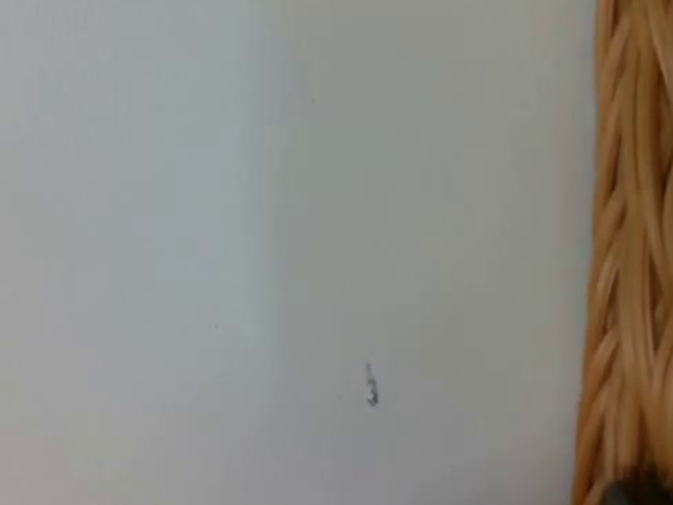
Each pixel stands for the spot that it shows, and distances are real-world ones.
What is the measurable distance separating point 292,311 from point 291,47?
3.8 cm

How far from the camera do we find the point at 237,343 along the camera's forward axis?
0.12 metres

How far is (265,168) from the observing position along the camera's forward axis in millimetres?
125

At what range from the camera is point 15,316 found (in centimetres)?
11.6

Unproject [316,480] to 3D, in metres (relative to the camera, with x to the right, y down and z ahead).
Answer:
(-0.003, 0.034, 0.127)

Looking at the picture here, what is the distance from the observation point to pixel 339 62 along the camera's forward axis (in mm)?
128

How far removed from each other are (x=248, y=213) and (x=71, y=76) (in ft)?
0.10

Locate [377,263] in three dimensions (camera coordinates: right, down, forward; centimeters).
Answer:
(0.6, 0.2, 12.8)

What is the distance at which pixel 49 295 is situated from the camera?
0.12 m

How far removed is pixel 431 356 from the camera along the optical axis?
0.13 m

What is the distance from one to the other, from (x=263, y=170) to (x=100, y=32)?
2.8 cm

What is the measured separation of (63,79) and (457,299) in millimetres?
64

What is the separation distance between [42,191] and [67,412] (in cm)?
3.0

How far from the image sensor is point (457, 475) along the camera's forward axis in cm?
13.2

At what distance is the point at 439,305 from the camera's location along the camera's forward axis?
0.13 metres

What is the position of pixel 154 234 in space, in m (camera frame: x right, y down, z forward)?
(-0.025, -0.002, 0.121)

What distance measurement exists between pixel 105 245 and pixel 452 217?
51 mm

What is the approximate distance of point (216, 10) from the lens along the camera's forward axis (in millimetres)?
123
